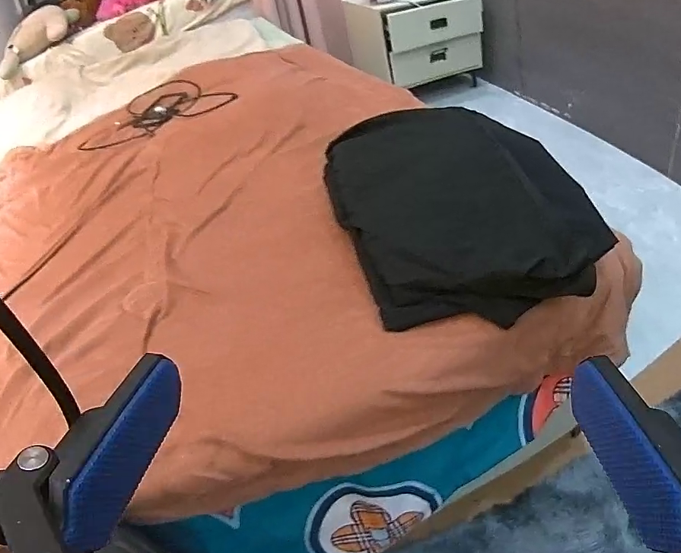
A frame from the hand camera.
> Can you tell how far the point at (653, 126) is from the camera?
The point at (653, 126) sits about 115.2 centimeters away.
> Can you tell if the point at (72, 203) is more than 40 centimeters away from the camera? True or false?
True.
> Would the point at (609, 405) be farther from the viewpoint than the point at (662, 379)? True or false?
False.
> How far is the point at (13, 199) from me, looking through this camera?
The depth is 71.2 centimeters.
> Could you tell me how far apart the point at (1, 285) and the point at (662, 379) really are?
My estimate is 112.7 centimeters.
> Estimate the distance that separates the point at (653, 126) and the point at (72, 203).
approx 147.6 centimeters
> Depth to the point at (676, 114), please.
105.4 centimeters.
